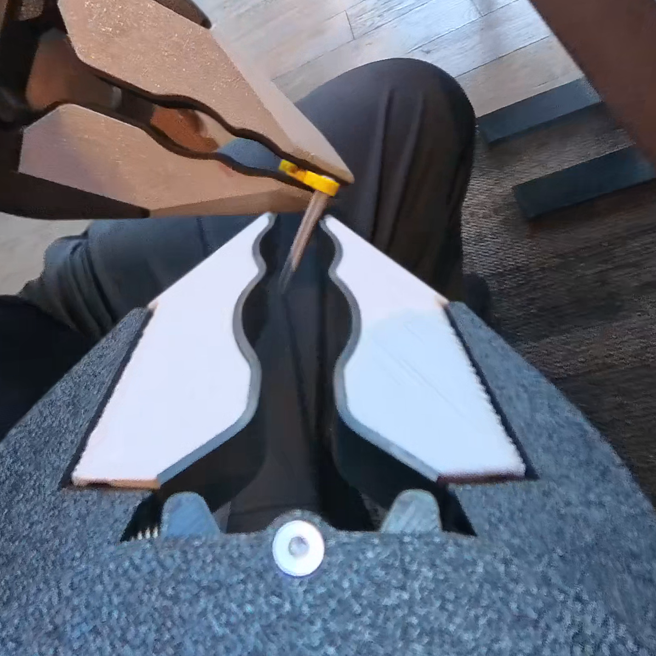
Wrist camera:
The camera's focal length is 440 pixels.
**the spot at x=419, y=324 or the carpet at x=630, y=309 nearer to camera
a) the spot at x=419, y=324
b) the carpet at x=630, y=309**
a

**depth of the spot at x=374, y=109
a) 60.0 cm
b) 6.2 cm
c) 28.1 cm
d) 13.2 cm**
c

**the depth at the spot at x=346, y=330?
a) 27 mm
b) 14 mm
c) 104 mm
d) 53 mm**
c

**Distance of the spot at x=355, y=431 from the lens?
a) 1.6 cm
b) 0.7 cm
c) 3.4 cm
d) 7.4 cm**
d

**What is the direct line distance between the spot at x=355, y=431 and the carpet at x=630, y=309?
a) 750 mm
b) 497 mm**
a

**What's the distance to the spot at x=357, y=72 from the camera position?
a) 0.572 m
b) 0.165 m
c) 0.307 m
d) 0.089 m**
c

